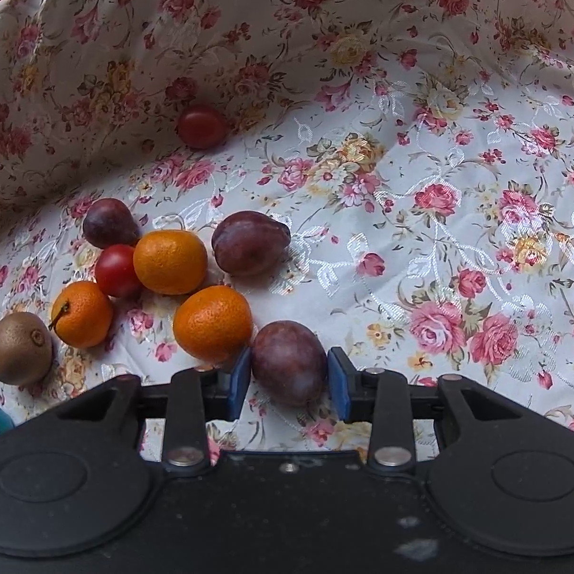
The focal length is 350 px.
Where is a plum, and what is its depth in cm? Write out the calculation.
Position in the image: (287, 356)
Endpoints: (288, 320), (288, 405)
Apparent size = 405 − 320 = 85 px
Physical size ≈ 4.0 cm
Distance = focal length × physical size ÷ apparent size = 350 × 4.0 ÷ 85 = 16.5 cm
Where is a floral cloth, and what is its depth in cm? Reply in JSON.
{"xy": [448, 130], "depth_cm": 22.2}
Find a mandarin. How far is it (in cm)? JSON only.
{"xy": [214, 320], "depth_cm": 16.4}
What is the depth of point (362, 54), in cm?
22.2
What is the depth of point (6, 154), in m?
0.23
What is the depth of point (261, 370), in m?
0.16
